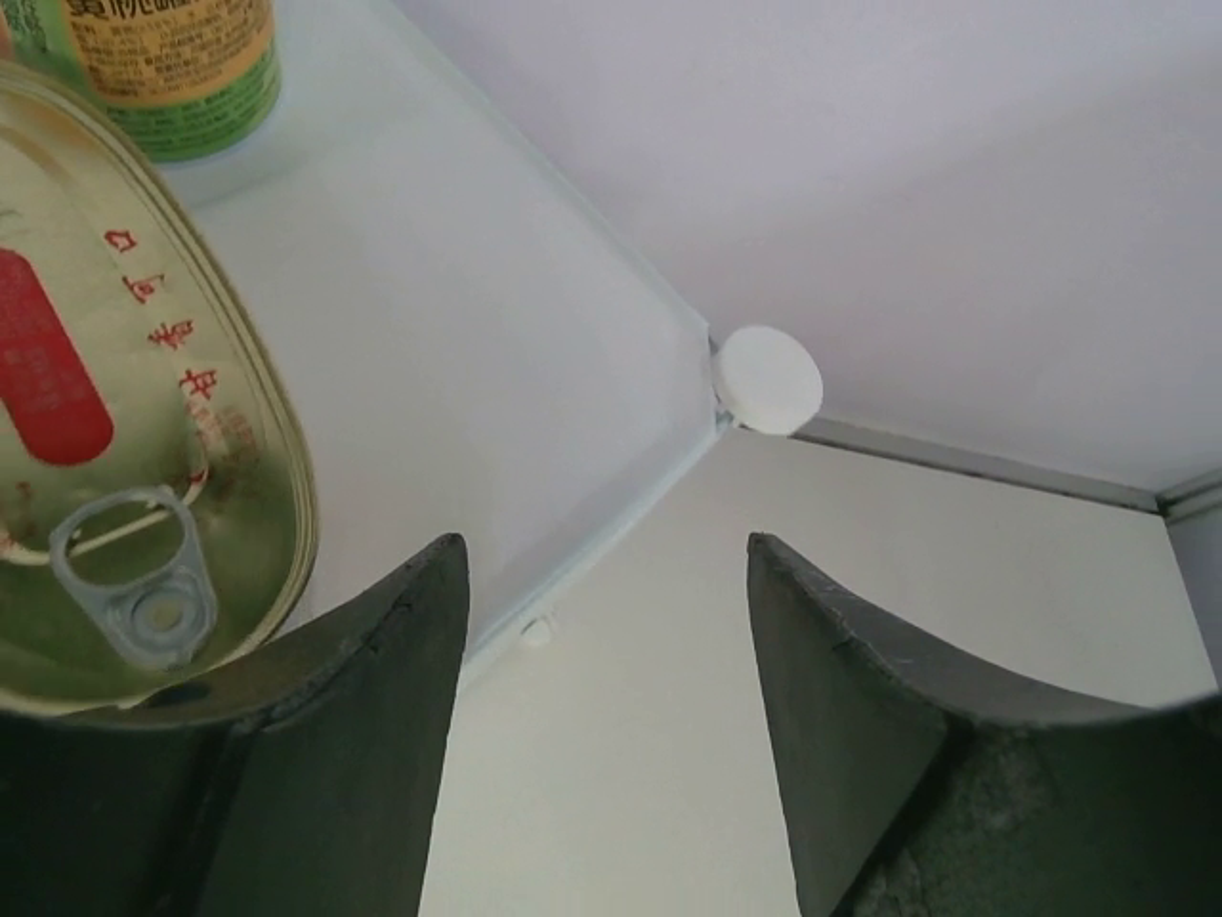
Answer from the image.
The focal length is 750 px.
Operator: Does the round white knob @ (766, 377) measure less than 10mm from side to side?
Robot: no
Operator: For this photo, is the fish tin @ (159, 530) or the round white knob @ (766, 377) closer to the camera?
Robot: the fish tin
